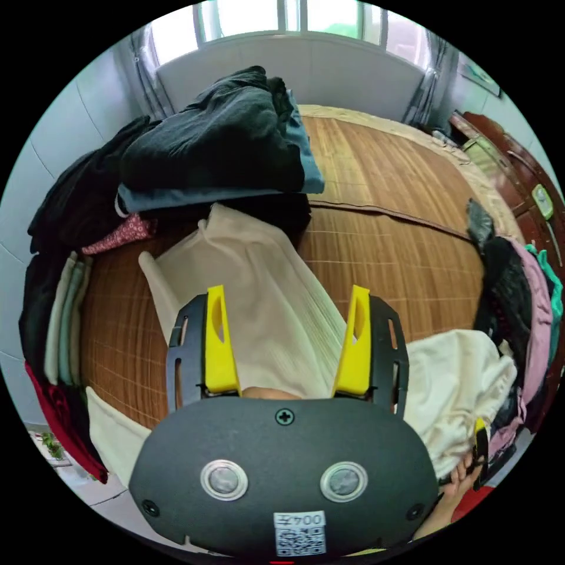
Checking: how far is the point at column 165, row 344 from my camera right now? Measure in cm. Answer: About 23.4 cm.
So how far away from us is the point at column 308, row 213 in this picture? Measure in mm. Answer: About 305 mm.
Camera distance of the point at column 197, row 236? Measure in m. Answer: About 0.288 m.
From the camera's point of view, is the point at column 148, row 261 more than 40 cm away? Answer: No.
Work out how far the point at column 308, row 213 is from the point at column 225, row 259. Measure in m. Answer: About 0.181 m.
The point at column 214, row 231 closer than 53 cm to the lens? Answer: Yes.
